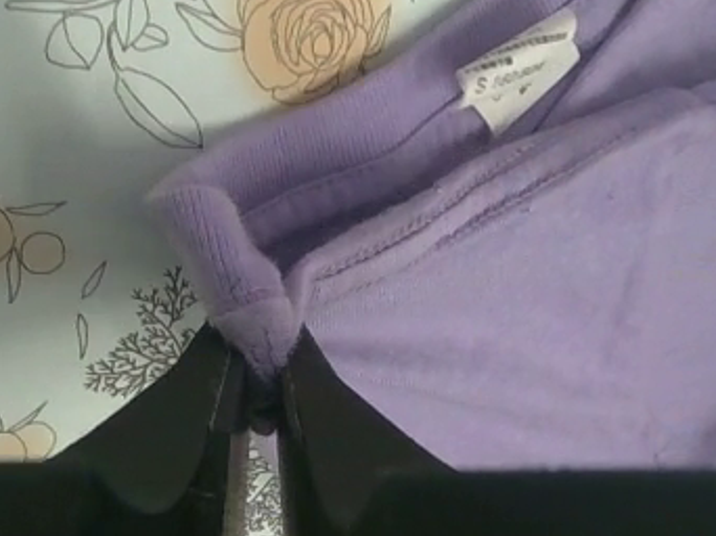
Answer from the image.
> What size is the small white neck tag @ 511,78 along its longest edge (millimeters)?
25 millimeters.
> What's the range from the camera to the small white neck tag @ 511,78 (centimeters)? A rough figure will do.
16 centimeters.
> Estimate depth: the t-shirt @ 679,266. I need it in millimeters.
217 millimeters.
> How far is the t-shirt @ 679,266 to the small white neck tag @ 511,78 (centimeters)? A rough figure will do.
9 centimeters.
